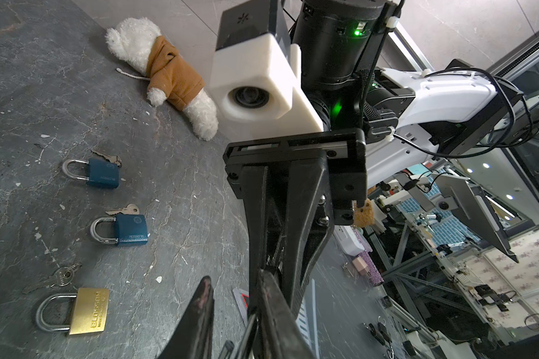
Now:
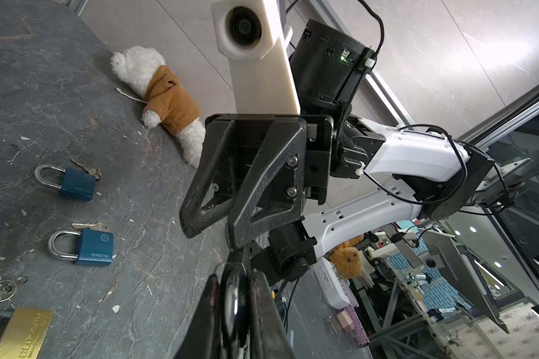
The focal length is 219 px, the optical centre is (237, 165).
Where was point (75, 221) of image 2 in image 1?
[108, 208]
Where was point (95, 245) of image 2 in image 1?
[131, 228]
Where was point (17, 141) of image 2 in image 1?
[39, 139]
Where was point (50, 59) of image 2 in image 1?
[46, 47]
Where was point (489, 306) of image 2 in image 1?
[500, 240]
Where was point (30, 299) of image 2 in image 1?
[87, 280]
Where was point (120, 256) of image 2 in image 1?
[154, 234]
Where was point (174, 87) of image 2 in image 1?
[175, 59]
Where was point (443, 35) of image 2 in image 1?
out of view
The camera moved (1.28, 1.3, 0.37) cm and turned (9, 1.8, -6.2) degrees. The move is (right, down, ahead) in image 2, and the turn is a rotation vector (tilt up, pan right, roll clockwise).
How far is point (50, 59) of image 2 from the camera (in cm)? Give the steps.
In image 1: (46, 47)
Lens distortion: small, but non-square pixels can throw off triangulation
Depth ≈ 39.9 cm
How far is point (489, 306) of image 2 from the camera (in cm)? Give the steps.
In image 1: (500, 240)
Lens distortion: small, but non-square pixels can throw off triangulation
Depth ≈ 48.9 cm
